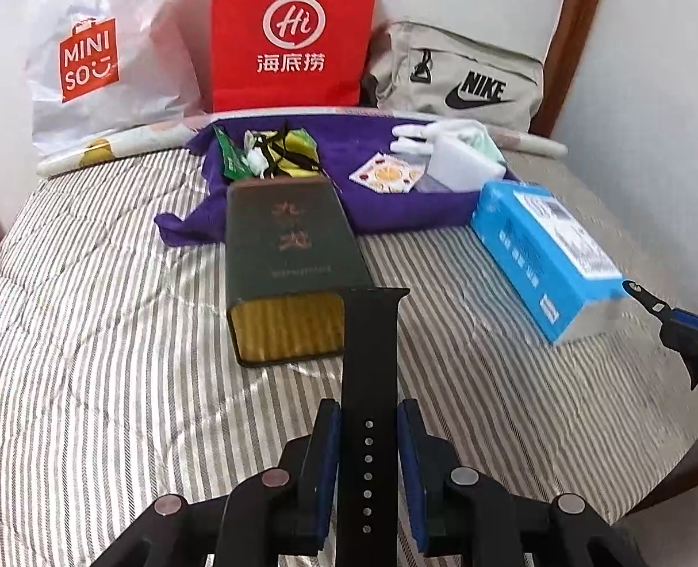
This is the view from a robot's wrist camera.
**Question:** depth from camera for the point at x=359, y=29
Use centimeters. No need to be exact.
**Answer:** 42 cm

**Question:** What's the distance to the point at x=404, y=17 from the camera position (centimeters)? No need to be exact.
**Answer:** 44 cm

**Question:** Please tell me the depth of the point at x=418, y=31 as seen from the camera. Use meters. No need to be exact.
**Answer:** 0.45 m

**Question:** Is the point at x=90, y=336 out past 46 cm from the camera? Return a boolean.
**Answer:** false

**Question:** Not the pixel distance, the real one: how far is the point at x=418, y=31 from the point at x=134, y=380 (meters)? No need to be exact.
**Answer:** 0.59 m

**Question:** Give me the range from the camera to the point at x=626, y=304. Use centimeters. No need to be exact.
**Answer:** 24 cm

